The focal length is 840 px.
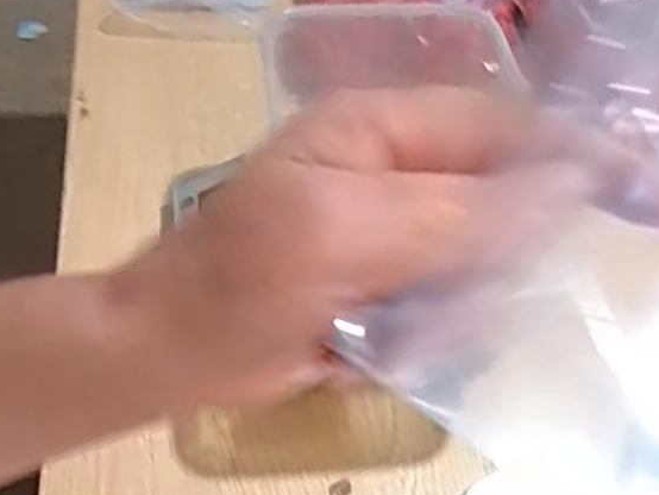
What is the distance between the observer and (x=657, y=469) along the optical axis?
0.610 meters

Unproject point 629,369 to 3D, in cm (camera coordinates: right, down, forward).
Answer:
(21.2, 8.6, 63.1)

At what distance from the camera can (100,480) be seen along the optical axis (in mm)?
574

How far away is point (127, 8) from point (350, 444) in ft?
1.684

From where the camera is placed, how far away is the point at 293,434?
626mm

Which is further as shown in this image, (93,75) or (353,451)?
(93,75)

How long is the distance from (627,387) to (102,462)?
0.370 meters

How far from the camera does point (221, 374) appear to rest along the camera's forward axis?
195 millimetres

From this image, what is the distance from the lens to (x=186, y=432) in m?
0.601

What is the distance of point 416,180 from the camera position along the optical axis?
18.4 cm

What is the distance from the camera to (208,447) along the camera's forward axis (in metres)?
0.608

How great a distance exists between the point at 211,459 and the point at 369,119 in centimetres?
46.2

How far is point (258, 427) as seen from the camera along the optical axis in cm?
61.9

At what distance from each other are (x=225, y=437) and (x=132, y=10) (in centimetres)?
48.2

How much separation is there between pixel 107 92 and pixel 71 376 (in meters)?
0.764

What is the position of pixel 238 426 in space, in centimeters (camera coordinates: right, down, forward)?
(-6.7, 12.9, 61.5)

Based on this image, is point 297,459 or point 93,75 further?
point 93,75

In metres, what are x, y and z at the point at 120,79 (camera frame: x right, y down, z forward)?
(-0.233, -0.188, 0.912)

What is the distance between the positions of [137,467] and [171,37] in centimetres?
48.8

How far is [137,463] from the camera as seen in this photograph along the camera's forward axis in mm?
583
